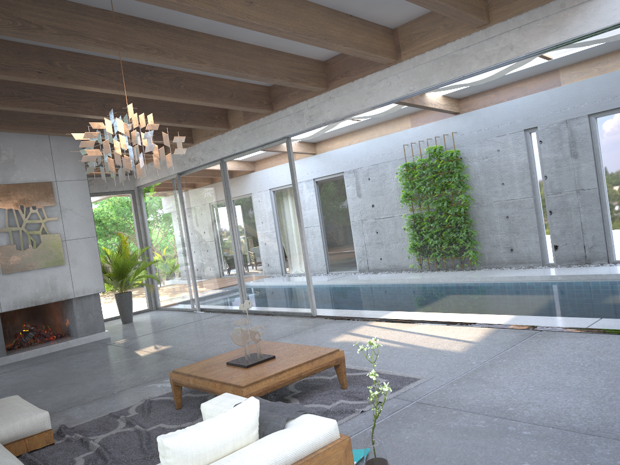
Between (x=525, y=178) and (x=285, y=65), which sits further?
(x=525, y=178)

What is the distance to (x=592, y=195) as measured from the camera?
29.2 feet

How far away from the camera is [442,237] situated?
1094cm

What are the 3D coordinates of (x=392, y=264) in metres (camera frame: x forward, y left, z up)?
(12.23, -1.87, -0.74)

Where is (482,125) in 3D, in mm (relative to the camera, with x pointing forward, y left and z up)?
(10196, -3271, 2029)

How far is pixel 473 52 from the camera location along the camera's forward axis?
5571 millimetres

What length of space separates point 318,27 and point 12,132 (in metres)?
5.10

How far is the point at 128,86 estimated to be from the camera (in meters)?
6.50

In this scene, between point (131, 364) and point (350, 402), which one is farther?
point (131, 364)

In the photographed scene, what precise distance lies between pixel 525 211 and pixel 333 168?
4.92 metres

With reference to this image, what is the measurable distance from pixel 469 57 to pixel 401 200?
5.99 meters

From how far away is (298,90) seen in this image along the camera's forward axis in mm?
7548

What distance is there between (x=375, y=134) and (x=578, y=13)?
24.7 ft

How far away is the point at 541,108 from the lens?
934 cm

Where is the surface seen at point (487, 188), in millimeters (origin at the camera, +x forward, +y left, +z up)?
(10282, -3391, 841)

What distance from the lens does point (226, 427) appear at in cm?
233

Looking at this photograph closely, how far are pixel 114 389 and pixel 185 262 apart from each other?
513 cm

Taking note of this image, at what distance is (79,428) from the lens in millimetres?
4515

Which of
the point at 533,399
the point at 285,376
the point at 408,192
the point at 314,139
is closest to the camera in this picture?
the point at 533,399

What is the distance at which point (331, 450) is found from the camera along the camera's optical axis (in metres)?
2.44

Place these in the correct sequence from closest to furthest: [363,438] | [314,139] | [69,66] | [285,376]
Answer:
[363,438], [285,376], [69,66], [314,139]

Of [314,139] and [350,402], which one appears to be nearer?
[350,402]

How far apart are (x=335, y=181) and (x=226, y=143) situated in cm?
477
